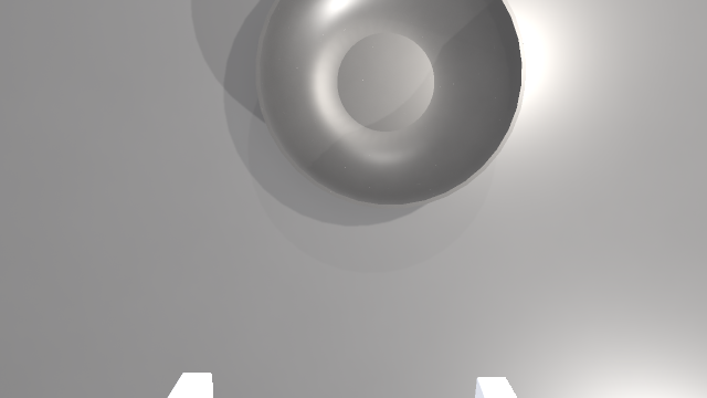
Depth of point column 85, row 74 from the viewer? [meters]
Looks like 0.413m.

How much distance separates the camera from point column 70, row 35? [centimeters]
It's roughly 41.0cm from the lens.

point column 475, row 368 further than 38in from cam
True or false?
False.

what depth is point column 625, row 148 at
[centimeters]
42.9cm.

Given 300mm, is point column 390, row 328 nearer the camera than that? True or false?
False.

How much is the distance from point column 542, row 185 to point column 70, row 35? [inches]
approx 15.6in

